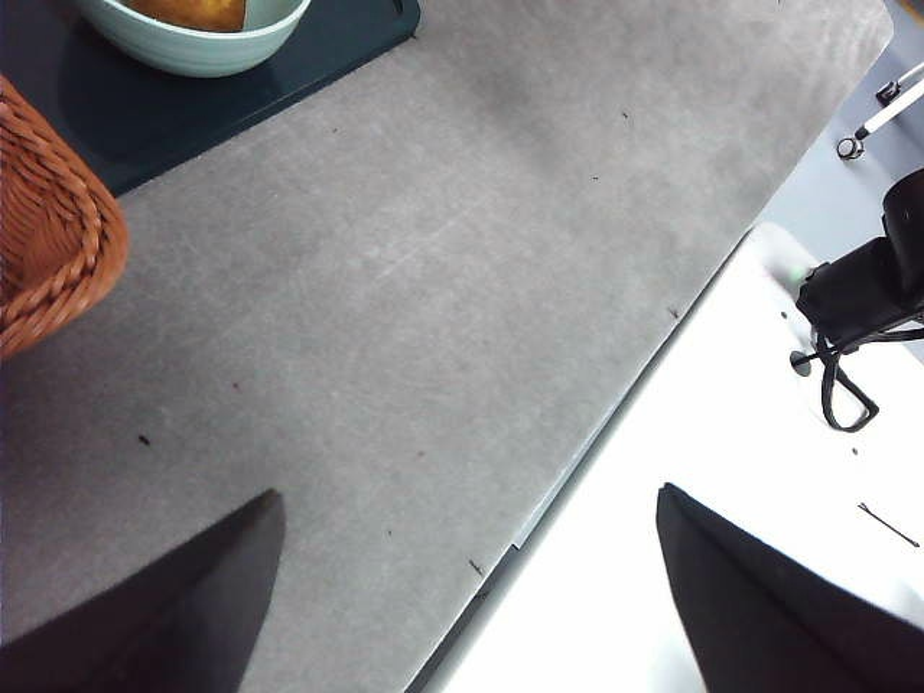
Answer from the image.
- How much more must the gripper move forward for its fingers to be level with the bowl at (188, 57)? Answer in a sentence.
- The gripper's remaining advance to be level with the bowl at (188, 57) is 22.8 cm.
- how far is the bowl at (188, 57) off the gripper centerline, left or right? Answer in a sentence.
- For the fingers to line up with the bowl at (188, 57), the hand should shift 13.3 cm left.
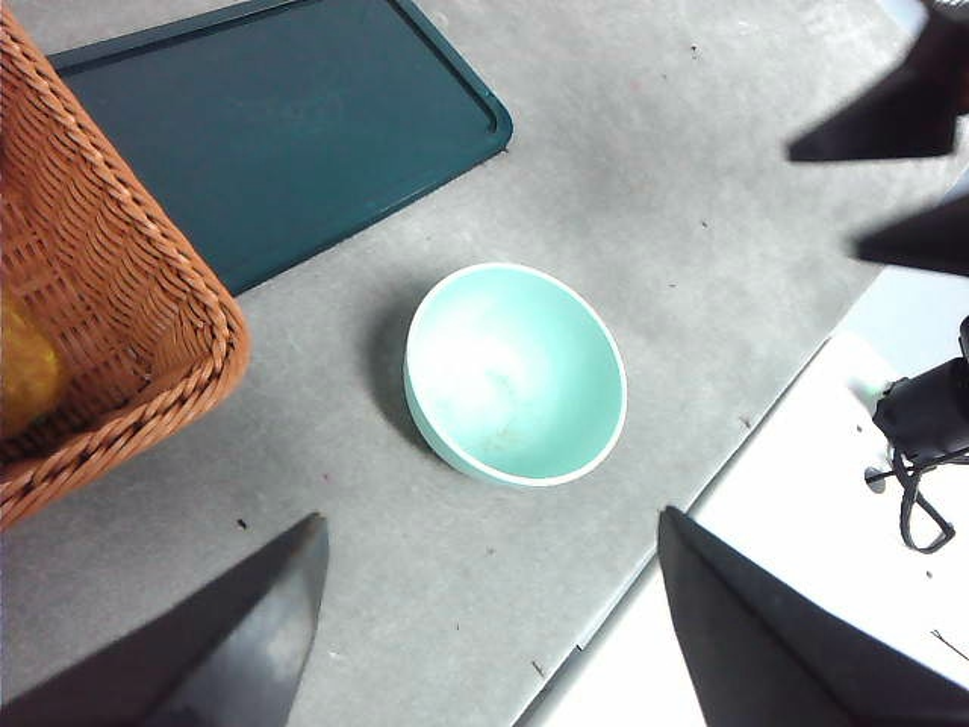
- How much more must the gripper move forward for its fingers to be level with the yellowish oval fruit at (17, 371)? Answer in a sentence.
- The gripper's remaining advance to be level with the yellowish oval fruit at (17, 371) is 14.1 cm.
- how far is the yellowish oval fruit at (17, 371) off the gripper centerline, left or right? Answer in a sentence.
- For the fingers to line up with the yellowish oval fruit at (17, 371), the hand should shift 18.4 cm left.
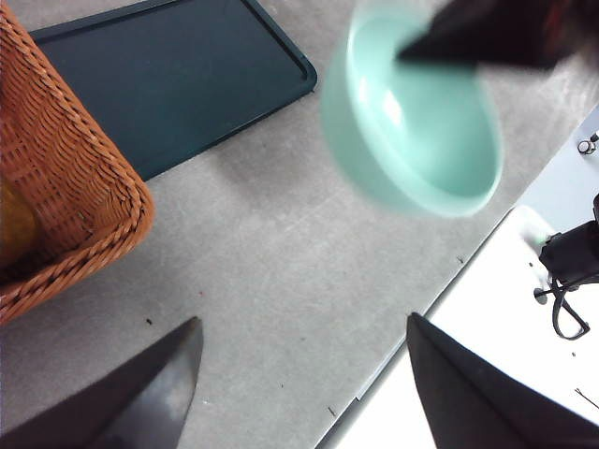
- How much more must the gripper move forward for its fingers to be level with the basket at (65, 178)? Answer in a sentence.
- The gripper's remaining advance to be level with the basket is 19.8 cm.
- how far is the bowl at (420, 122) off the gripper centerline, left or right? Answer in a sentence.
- For the fingers to line up with the bowl, the hand should shift 8.4 cm right.
